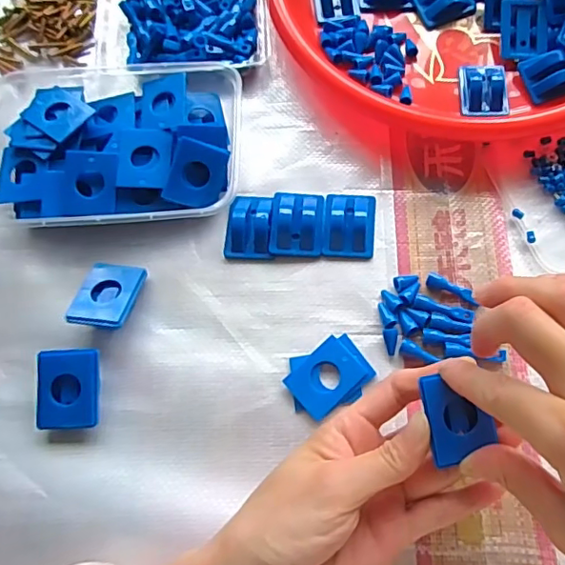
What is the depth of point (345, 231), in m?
0.353
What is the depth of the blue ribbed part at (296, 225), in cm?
36.0
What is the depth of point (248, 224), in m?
0.354
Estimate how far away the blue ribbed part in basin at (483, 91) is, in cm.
39.0
